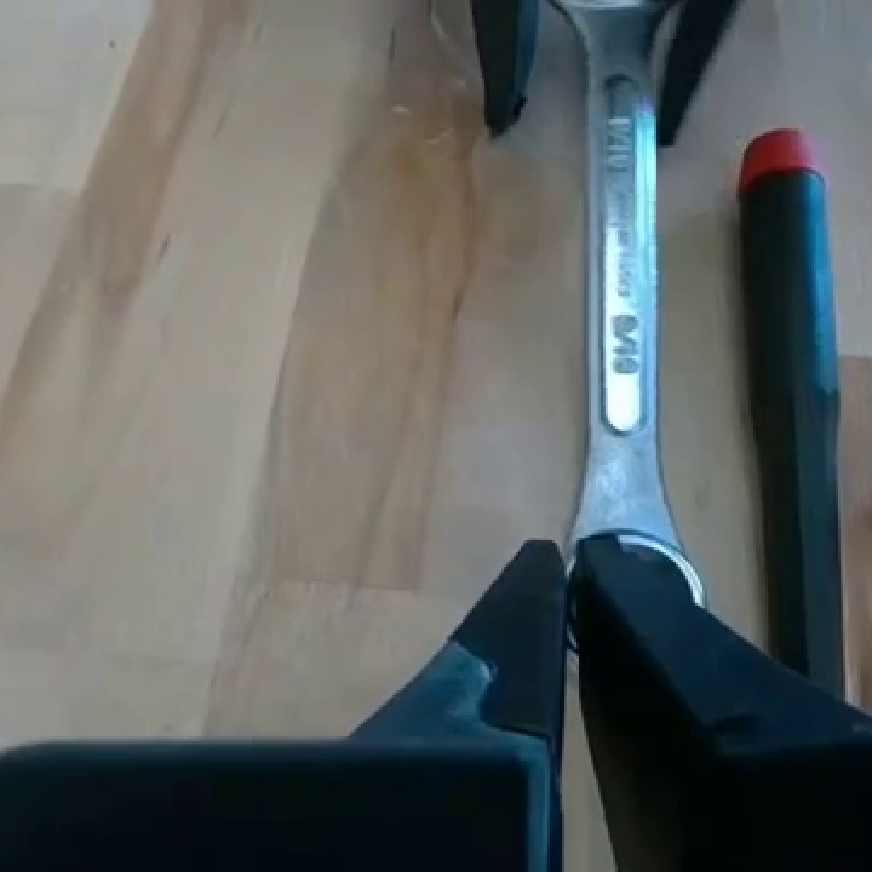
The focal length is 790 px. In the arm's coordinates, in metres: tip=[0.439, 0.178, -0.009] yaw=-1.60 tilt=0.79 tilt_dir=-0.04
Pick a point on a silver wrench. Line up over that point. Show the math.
Silver wrench: at (616, 316)
Spot straight below the gripper: (569, 579)
Error right in the image ≈ 0.008 m
Error up in the image ≈ 0.040 m
Image right, in the arm's axes = (cos(yaw), sin(yaw)) = (cos(-1.60), sin(-1.60)) = (-0.029, -1.000)
Image up, in the arm's axes = (-sin(yaw), cos(yaw)) = (1.000, -0.029)
Move = error right × image right + error up × image up = 0.008 × (-0.029, -1.000) + 0.040 × (1.000, -0.029) = (0.040, -0.009) m
Goal = tip + move = (0.439, 0.178) + (0.040, -0.009) = (0.479, 0.169) m
Distance to move = √(0.040² + (-0.009)²) = 0.041 m
Lined up before moving (within 0.02 m)? 0.041 ≥ 0.02, so no
